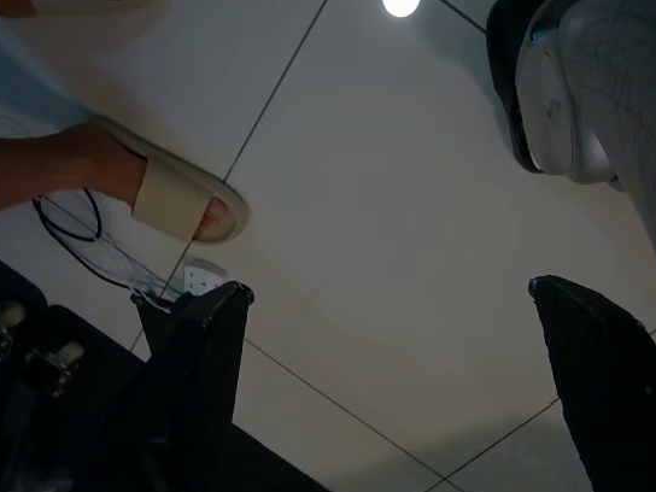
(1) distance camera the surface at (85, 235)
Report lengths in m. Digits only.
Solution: 0.807
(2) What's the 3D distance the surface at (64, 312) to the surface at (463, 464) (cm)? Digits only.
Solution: 75.7
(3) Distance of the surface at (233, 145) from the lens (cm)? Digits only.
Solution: 68.1
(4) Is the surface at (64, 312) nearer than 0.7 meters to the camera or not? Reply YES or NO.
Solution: NO.
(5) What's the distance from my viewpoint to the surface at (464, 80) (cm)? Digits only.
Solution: 55.8
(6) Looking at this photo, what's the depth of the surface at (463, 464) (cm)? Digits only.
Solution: 84.5
